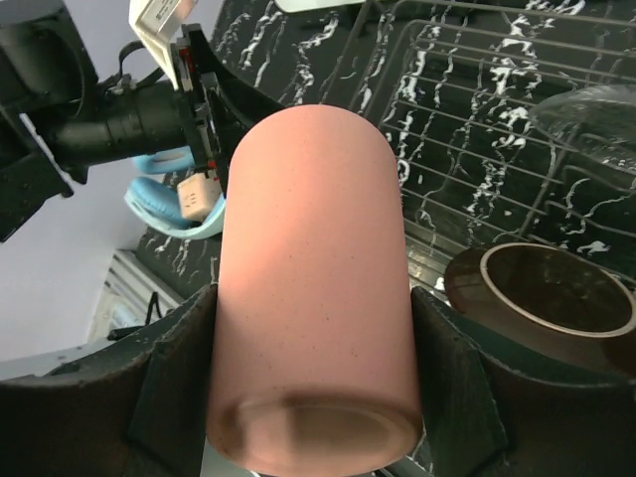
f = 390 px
### Can you tell how far the point at (73, 156) is from the camera?
12.2 inches, roughly.

### Checking: how far is the point at (551, 36) from my camera right now?
Around 15.2 inches.

### Who is nearer to the camera, the point at (538, 67) or the point at (161, 118)?
The point at (161, 118) sits closer.

### Looking at this photo, what's the depth of the point at (324, 412)?
The depth is 3.9 inches.

### camera to the point at (243, 47) distance pls
Roughly 24.5 inches from the viewpoint.

